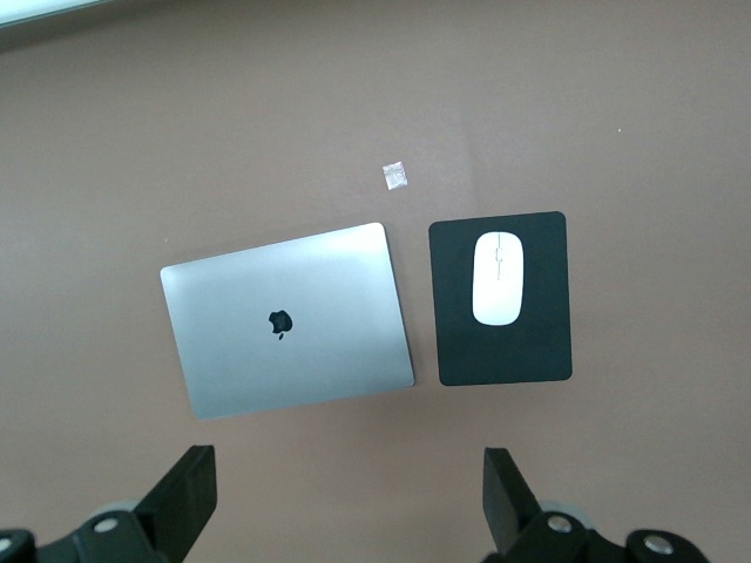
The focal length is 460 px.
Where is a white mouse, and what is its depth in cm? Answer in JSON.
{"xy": [500, 276], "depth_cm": 55.4}
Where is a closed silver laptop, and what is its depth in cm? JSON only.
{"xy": [289, 319], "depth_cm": 57.8}
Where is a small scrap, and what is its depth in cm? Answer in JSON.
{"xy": [397, 176], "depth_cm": 55.8}
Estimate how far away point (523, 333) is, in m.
0.560
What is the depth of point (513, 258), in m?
0.550
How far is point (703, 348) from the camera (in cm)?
53.8
